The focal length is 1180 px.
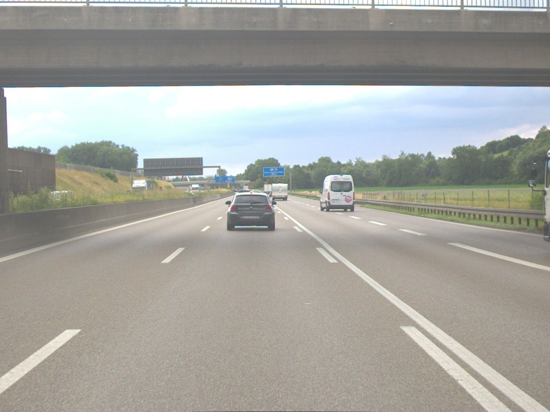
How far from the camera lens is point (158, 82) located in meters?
38.0

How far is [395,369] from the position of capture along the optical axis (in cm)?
980

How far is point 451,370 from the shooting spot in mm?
9757

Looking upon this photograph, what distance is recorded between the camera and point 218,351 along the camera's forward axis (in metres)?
10.9

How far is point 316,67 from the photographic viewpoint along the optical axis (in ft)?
106

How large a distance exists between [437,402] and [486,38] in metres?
25.5

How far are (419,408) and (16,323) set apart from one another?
659 centimetres

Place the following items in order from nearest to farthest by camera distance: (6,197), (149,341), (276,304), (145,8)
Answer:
1. (149,341)
2. (276,304)
3. (145,8)
4. (6,197)

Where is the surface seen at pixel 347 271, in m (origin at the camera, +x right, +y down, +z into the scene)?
(1.32, 1.19, 21.51)

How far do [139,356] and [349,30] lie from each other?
70.0 ft

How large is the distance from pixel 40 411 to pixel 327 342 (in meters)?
4.11

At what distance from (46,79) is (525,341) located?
25679mm

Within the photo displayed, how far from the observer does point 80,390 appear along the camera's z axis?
8813mm

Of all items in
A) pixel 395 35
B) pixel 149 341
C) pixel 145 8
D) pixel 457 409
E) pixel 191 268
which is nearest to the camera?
pixel 457 409

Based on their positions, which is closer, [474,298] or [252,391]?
[252,391]

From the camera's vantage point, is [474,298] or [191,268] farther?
[191,268]

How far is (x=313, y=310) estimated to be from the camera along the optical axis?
14.6 metres

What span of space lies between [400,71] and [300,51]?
436cm

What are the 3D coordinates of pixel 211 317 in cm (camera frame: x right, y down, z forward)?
(-75, 131, 1384)

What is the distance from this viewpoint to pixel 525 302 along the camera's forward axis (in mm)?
15578

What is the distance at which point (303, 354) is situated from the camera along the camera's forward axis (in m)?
10.7

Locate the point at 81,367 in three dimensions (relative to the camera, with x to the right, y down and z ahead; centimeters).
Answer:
(-163, 136, 994)

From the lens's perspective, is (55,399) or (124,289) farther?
(124,289)
